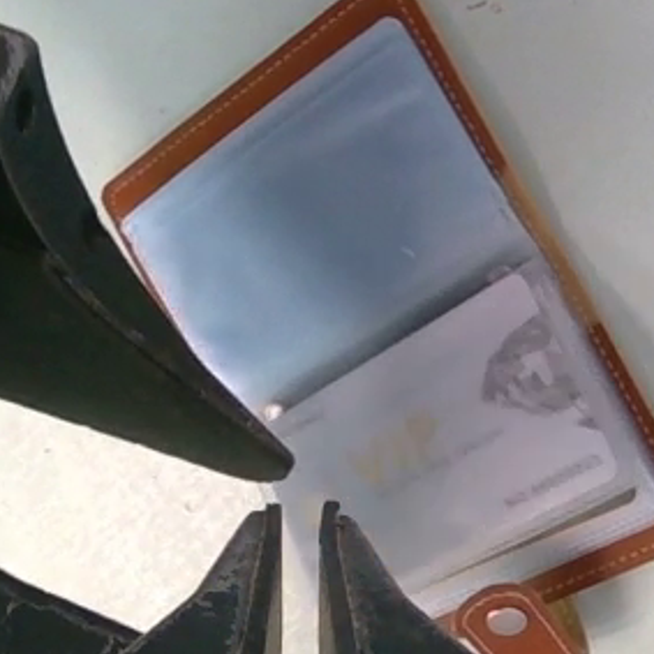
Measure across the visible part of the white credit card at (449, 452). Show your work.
Actual span ~ 5.7 cm
Opposite edges: (387, 351), (507, 546)
Apparent span = sqrt((507 - 387)**2 + (546 - 351)**2) = 229 px
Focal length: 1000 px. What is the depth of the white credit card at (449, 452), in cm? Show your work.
Depth = focal length * actual span / apparent span = 1000 * 5.7 / 229 = 24.9 cm
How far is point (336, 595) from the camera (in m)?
0.108
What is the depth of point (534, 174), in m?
0.241
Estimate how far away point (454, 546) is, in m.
0.249
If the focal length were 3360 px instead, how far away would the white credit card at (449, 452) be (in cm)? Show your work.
Depth = focal length * actual span / apparent span = 3360 * 5.7 / 229 = 83.6 cm
